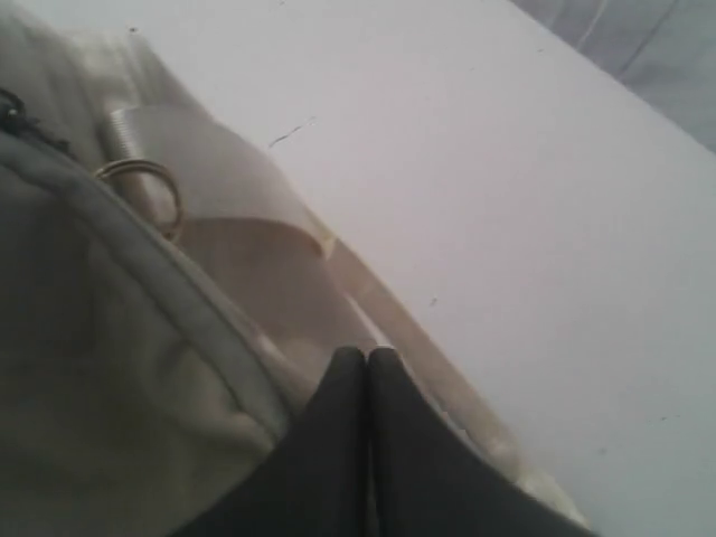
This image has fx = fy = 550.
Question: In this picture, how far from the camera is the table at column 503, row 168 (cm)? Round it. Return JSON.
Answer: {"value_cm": 39}

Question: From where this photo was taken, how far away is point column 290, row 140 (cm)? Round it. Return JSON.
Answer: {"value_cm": 37}

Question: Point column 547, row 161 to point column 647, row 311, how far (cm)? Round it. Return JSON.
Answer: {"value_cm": 12}

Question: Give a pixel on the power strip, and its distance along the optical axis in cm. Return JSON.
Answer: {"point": null, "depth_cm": null}

